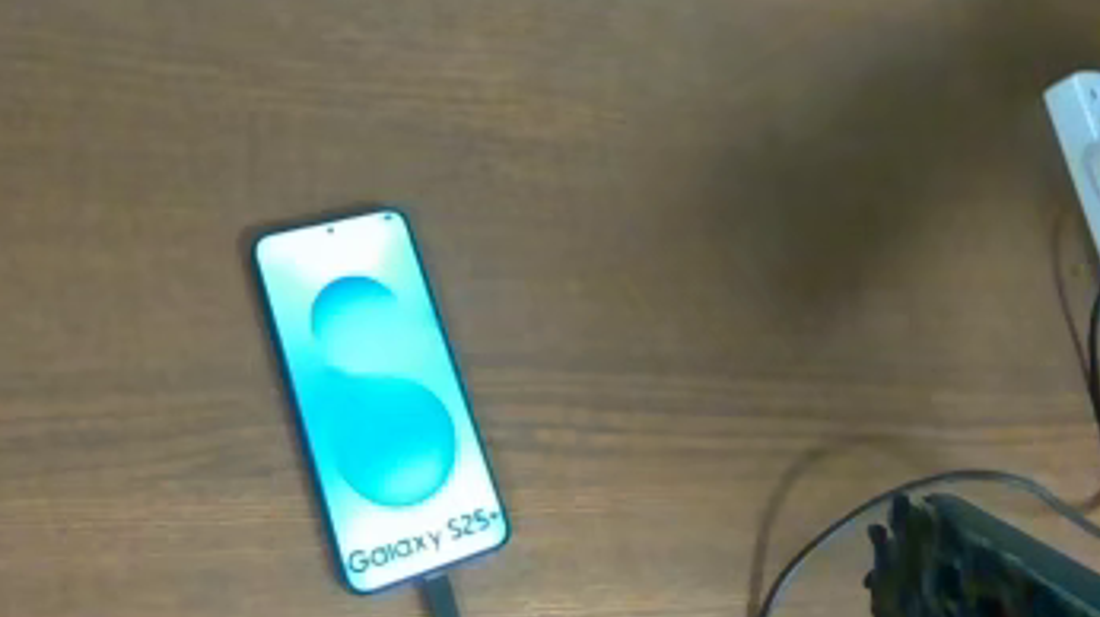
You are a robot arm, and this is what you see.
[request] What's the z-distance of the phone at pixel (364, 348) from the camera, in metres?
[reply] About 0.457 metres from the camera.
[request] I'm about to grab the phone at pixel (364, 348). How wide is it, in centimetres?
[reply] About 7.2 centimetres across.
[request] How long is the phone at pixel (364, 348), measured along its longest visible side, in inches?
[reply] Roughly 6.2 inches at its longest.
